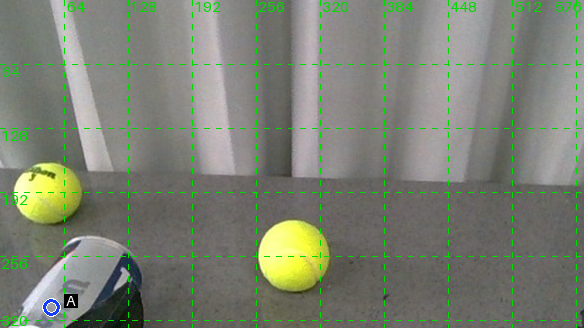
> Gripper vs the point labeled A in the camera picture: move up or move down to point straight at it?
Down.
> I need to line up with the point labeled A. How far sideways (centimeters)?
19.1 cm to the left.
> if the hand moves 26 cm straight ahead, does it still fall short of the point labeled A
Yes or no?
No.
